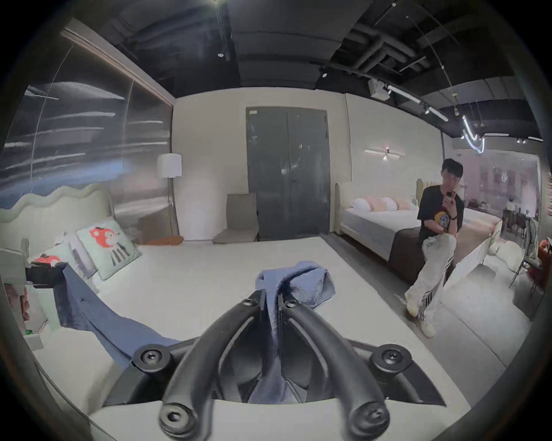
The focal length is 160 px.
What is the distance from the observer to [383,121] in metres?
2.532

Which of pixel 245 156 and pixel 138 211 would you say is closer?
pixel 138 211

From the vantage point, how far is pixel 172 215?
8.001ft

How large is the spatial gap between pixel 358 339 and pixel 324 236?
2.569 m

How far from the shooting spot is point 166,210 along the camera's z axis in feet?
7.394

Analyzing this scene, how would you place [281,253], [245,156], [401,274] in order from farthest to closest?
[245,156], [401,274], [281,253]

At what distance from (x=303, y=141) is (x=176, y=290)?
273.3cm

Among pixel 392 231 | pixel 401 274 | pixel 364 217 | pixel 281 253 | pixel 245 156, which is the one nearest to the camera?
pixel 281 253

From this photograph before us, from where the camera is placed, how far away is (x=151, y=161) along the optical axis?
1836mm

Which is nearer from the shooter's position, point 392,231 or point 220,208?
point 392,231

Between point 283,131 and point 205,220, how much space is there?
2.029m

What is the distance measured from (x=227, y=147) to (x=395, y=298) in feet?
9.772

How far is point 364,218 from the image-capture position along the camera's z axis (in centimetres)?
201.5

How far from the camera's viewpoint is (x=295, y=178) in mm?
2699

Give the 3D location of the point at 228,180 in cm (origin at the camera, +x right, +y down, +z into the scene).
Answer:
(-78.5, -68.0, 258.3)

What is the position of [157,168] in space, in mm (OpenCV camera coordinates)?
(-1556, -691, 1700)

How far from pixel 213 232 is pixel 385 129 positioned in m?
4.012

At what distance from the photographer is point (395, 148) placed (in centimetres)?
268.0

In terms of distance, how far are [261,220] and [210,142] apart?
162.3cm

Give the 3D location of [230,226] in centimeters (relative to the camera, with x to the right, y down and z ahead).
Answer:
(-54.4, 6.6, 188.9)

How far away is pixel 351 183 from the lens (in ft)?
8.730

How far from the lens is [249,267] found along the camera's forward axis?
874 mm

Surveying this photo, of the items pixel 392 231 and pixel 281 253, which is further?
pixel 392 231
